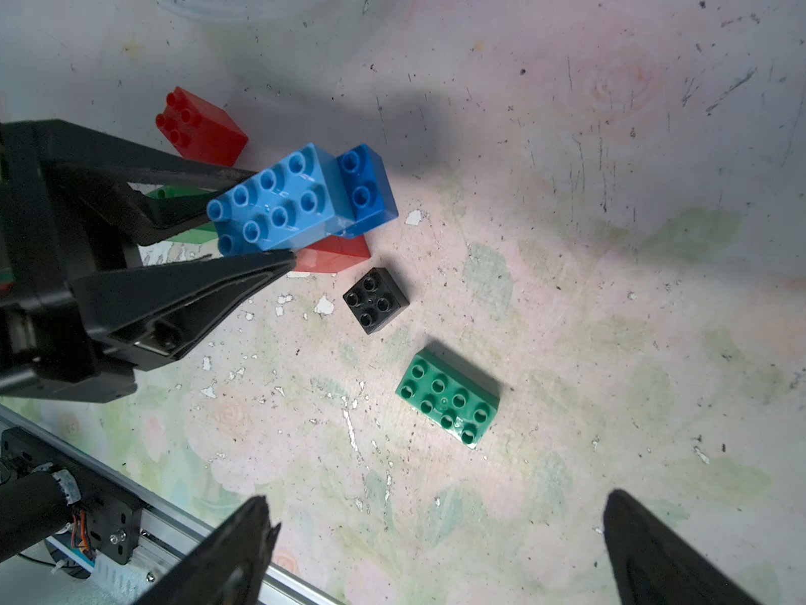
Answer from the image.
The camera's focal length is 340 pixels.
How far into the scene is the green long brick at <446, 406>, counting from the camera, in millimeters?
227 millimeters
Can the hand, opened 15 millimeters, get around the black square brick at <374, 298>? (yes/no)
no
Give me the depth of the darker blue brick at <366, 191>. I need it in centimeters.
16.0 centimeters
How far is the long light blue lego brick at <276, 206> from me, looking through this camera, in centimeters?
14.8 centimeters
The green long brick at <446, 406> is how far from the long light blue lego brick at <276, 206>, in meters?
0.150 meters
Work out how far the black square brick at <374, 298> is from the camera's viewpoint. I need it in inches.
9.2 inches
